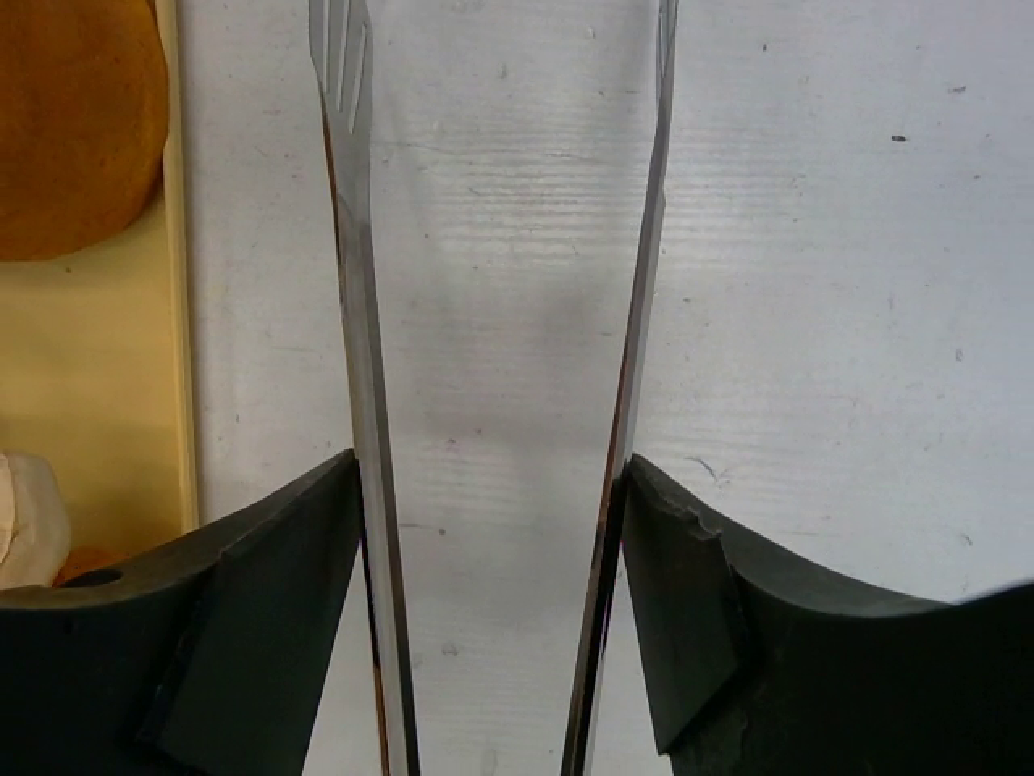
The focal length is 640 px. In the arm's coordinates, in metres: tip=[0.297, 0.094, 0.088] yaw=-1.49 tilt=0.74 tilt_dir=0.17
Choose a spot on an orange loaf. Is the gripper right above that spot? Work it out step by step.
Orange loaf: pixel (84, 76)
Where the gripper would land: (516, 412)
Offset right in the picture ≈ -0.113 m
Offset up in the picture ≈ 0.097 m
Picture right, in the arm's axes = (cos(yaw), sin(yaw)) = (cos(-1.49), sin(-1.49)) = (0.081, -0.997)
Picture up, in the arm's axes = (-sin(yaw), cos(yaw)) = (0.997, 0.081)
Move = offset right × picture right + offset up × picture up = -0.113 × (0.081, -0.997) + 0.097 × (0.997, 0.081) = (0.088, 0.121) m
Goal = tip + move = (0.297, 0.094) + (0.088, 0.121) = (0.385, 0.215) m
Distance to move = √(0.088² + 0.121²) = 0.150 m
Lined up (within 0.02 m)? 0.150 ≥ 0.02, so no
